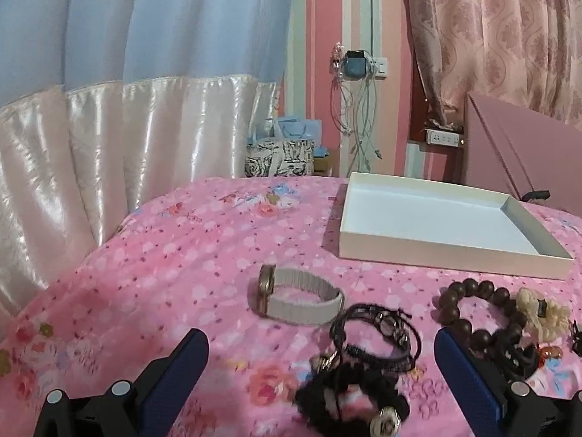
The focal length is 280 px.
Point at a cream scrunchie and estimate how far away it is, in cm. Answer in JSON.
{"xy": [548, 328], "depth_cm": 17.5}
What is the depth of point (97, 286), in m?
0.22
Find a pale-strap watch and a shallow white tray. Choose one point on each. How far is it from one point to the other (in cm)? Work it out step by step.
Pale-strap watch: at (320, 312), depth ≈ 21.8 cm
Shallow white tray: at (395, 219), depth ≈ 39.4 cm
Difference across the image ≈ 14.7 cm
Depth difference = 39.4 − 21.8 = 17.6 cm
Total distance = √(difference across the image² + depth difference²) = √(14.7² + 17.6²) = 22.9 cm
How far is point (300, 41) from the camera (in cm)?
89.0
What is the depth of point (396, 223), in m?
0.38
